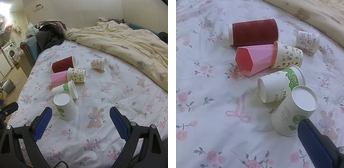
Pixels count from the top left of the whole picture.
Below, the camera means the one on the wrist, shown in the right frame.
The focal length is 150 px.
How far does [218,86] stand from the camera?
11.63 inches

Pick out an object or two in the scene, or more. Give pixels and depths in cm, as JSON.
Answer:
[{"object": "floral bed sheet", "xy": [211, 150], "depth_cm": 20.9}, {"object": "dark red ribbed cup", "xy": [254, 32], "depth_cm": 35.4}, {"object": "rumpled cream duvet", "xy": [341, 4], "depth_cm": 71.9}, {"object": "pink faceted cup", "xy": [254, 60], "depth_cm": 29.6}]

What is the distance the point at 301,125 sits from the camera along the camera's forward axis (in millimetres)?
109

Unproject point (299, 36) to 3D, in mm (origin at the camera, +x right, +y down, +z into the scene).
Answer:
(129, -144, 426)

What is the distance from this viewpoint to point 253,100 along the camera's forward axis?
0.298 metres

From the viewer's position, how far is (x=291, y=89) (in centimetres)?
27.2

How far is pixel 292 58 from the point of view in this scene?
339 mm

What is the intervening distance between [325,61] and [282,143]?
31.8cm

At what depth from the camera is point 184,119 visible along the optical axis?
231 millimetres

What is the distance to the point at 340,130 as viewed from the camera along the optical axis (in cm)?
29.3

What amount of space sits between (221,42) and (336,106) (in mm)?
359

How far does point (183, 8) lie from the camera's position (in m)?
0.430

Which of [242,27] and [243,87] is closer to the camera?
[243,87]

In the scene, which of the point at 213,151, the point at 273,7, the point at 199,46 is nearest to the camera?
the point at 213,151

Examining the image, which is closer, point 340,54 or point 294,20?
point 340,54

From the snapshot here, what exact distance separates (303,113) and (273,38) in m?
0.218

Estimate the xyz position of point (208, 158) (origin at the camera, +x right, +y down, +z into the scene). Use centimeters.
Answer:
(-7.7, 12.0, 19.8)

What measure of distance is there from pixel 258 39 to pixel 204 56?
14.2 cm
